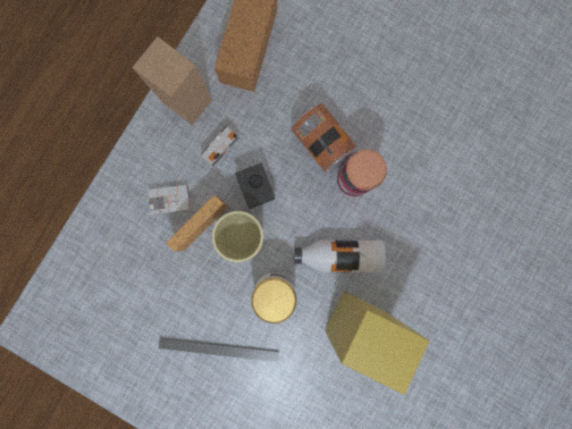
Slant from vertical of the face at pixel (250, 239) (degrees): 90
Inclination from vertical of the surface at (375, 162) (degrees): 90
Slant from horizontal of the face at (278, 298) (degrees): 0
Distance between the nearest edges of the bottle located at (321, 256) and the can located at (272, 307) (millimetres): 28
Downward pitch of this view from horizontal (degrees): 87
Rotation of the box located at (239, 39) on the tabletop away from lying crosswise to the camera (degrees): 75
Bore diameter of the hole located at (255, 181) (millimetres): 26
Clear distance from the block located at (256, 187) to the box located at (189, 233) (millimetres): 35
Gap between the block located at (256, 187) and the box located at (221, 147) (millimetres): 44
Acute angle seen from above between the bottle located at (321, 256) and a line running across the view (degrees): 1
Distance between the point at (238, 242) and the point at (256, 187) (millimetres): 110
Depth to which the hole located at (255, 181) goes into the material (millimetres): 14
